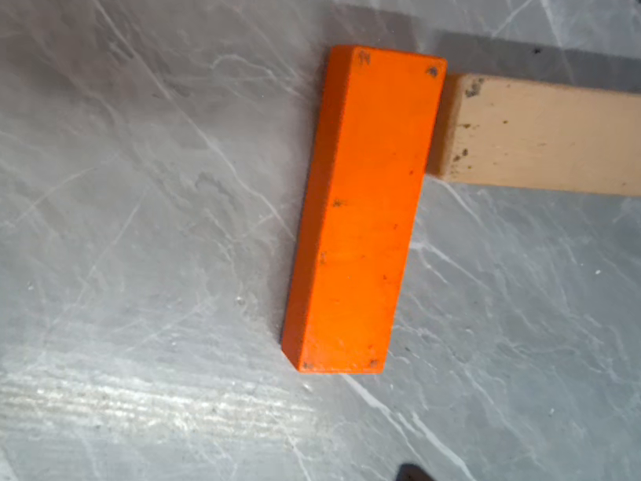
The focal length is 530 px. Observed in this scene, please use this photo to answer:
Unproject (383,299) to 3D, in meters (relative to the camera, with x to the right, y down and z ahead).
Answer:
(0.016, 0.016, 0.172)

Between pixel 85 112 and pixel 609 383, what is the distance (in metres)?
0.218

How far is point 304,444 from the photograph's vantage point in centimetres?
19.3

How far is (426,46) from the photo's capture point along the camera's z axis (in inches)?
6.70

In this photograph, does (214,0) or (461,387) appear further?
(461,387)

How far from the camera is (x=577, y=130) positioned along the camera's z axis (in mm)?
183

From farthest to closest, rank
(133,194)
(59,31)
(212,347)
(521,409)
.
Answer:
(521,409) > (212,347) > (133,194) > (59,31)

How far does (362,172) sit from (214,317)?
0.060m

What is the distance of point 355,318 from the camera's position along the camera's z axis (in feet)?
0.556

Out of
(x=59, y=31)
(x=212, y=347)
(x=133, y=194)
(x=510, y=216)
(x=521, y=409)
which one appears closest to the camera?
(x=59, y=31)

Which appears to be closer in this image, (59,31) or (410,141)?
(59,31)

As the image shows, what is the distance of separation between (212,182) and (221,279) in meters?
0.029

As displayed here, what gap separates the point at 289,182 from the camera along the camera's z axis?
0.163 metres

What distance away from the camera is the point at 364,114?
0.497 feet

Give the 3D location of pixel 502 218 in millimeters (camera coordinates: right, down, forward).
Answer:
(56, -8, 201)

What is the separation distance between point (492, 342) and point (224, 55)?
0.446ft

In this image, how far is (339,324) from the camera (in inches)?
6.61

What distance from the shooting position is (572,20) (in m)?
0.189

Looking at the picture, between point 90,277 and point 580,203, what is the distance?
16.6 centimetres

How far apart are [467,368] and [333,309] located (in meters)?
0.070

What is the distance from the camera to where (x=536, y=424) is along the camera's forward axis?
23.5 cm

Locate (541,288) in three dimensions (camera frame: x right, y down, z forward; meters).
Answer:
(0.072, 0.015, 0.216)

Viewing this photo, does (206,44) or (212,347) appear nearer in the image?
(206,44)
